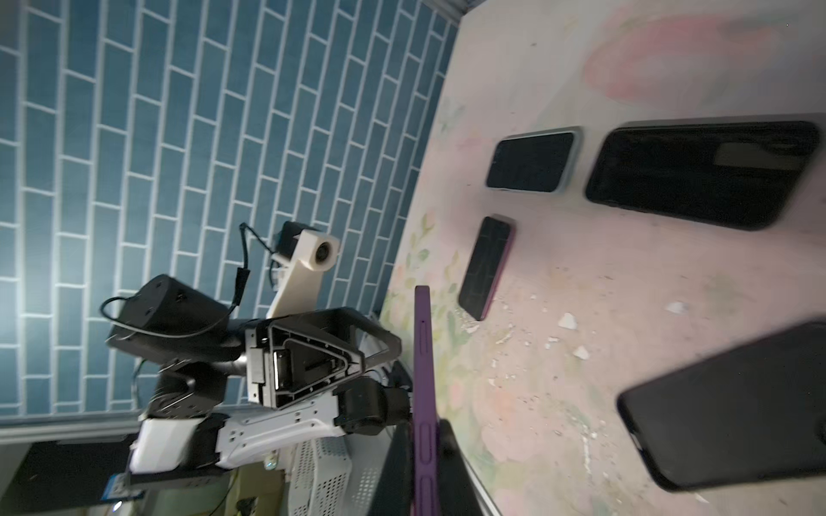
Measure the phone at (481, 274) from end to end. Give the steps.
Real span ≈ 14.6 cm
Endpoints: (469, 314), (500, 220)
Apparent span = √((500 − 469)² + (314 − 220)²) = 99 px
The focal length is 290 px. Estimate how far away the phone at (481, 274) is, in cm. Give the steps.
Depth = focal length × real span ÷ apparent span = 290 × 14.6 ÷ 99 = 42.8 cm
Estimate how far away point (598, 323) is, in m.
0.30
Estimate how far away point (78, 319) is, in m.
0.55
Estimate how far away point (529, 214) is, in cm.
40.3
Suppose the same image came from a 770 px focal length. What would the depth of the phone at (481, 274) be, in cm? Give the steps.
Depth = focal length × real span ÷ apparent span = 770 × 14.6 ÷ 99 = 113.6 cm
